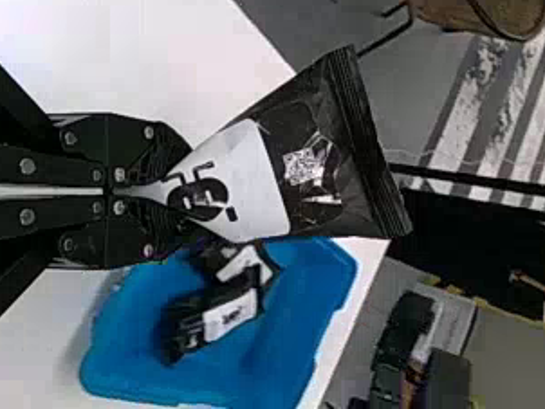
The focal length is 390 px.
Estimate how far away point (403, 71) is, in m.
2.10
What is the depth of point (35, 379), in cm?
37.1
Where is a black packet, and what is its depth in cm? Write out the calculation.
Location: (208, 312)
Edge pixels: (162, 338), (261, 286)
Size in the image = √((261 − 162)² + (338 − 286)²) = 112 px
Actual size ≈ 12.6 cm
Distance from the camera = focal length × actual size / size in the image = 390 × 12.6 / 112 = 43.9 cm
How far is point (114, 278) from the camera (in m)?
0.41
